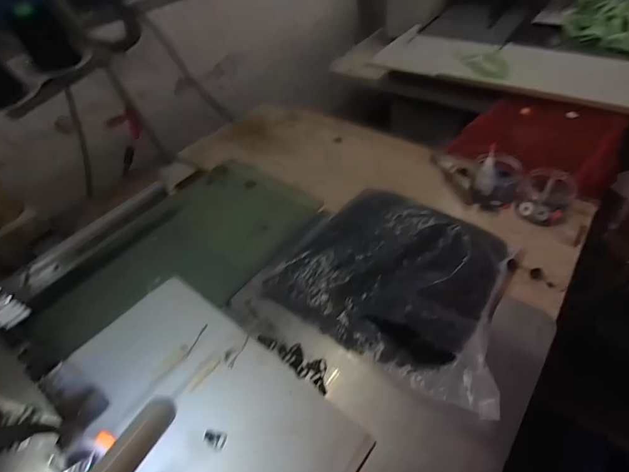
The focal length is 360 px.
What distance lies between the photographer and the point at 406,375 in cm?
42.1

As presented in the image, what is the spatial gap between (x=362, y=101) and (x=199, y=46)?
2.219 ft

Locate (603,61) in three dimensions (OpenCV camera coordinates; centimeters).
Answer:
(81.9, -49.6, 92.8)

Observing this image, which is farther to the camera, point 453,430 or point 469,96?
point 469,96

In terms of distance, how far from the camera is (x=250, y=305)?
0.541m

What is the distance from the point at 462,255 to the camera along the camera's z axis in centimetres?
49.0

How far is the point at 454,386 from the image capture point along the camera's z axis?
0.399 meters

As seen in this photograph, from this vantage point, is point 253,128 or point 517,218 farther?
point 253,128

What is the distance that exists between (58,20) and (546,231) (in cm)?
101.8

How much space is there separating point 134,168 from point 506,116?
985 mm

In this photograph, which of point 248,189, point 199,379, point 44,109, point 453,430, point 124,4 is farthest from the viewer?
point 124,4

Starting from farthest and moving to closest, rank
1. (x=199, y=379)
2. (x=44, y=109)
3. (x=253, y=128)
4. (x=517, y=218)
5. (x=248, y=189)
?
(x=44, y=109) > (x=253, y=128) > (x=248, y=189) > (x=517, y=218) > (x=199, y=379)

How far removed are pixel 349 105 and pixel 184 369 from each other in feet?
4.405

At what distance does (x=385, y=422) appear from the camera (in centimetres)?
40.0

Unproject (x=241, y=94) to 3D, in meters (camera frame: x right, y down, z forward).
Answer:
(-0.263, -0.520, 1.352)

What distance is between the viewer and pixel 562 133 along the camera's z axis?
771 mm

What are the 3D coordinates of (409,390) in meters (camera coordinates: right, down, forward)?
(0.113, 0.182, 0.411)

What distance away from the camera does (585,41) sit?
957 millimetres

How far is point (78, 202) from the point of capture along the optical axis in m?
0.998

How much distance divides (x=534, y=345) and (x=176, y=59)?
122.1 cm

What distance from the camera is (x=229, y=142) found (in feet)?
2.808

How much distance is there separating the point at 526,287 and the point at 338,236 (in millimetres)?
289

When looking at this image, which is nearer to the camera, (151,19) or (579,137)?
(579,137)
